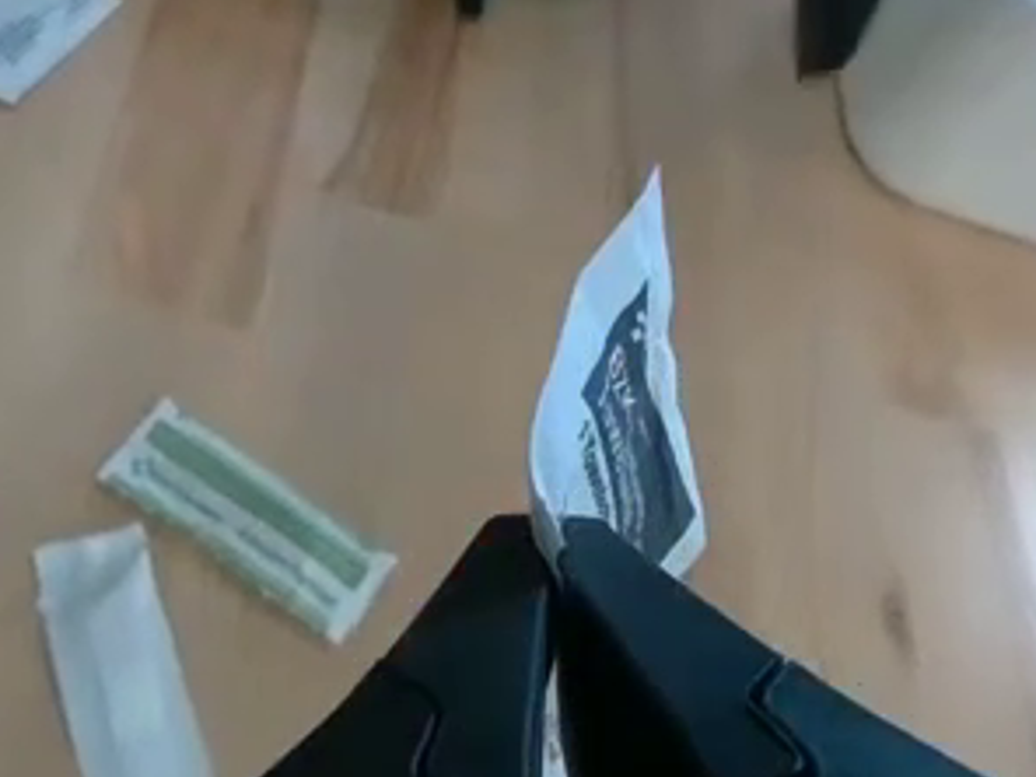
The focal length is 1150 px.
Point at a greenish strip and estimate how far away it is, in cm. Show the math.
Position in the image: (190, 456)
Opposite edges: (156, 425), (365, 572)
Size in pixels = sqrt((365 - 156)^2 + (572 - 425)^2) = 256 px
True size: about 5.4 cm
Depth = focal length * true size / size in pixels = 1150 * 5.4 / 256 = 24.3 cm
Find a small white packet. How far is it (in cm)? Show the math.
Position in the image: (127, 705)
Opposite edges: (62, 696), (176, 664)
Size in pixels = sqrt((176 - 62)^2 + (696 - 664)^2) = 118 px
True size: about 2.1 cm
Depth = focal length * true size / size in pixels = 1150 * 2.1 / 118 = 20.5 cm
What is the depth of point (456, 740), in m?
0.065
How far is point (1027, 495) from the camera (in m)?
0.326
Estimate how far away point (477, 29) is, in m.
0.352
